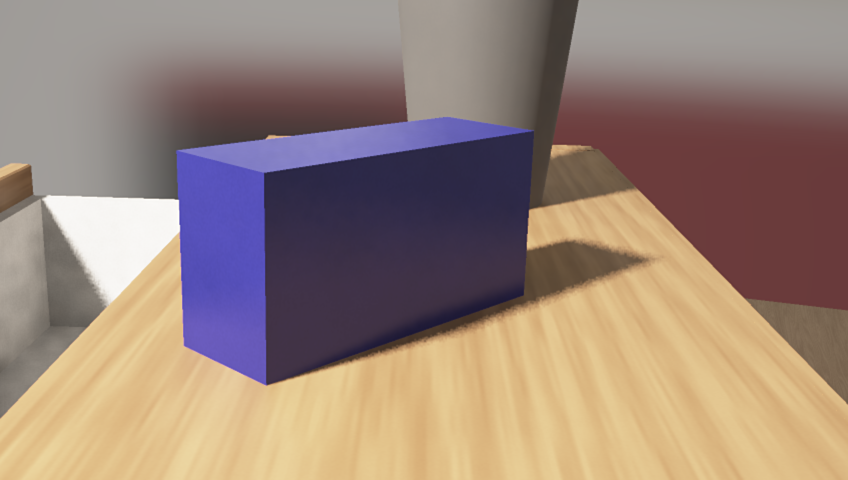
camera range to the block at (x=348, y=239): 24 cm
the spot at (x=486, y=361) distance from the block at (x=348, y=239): 5 cm
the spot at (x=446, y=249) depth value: 27 cm
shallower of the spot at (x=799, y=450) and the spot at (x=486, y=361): the spot at (x=799, y=450)
